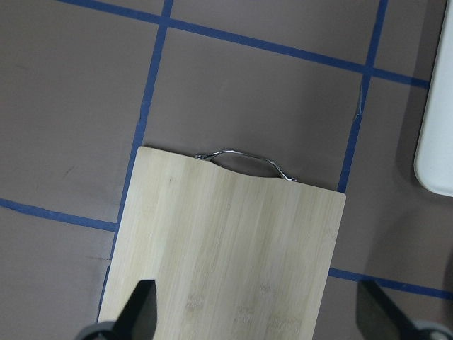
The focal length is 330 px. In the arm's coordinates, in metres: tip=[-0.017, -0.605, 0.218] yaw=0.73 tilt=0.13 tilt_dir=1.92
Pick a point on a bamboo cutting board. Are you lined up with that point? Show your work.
Bamboo cutting board: pixel (235, 247)
Where the gripper would land: (232, 224)
Error right in the image: about 0.003 m
Error up in the image: about -0.027 m
Image right, in the arm's axes = (cos(yaw), sin(yaw)) = (cos(0.73), sin(0.73)) = (0.745, 0.667)
Image up, in the arm's axes = (-sin(yaw), cos(yaw)) = (-0.667, 0.745)
Move = error right * image right + error up * image up = 0.003 * (0.745, 0.667) + (-0.027) * (-0.667, 0.745) = (0.020, -0.018) m
New position = tip + move = (-0.017, -0.605) + (0.020, -0.018) = (0.003, -0.623) m
Distance to move = sqrt(0.020^2 + (-0.018)^2) = 0.027 m
Lined up (within 0.02 m)? 0.027 >= 0.02, so no
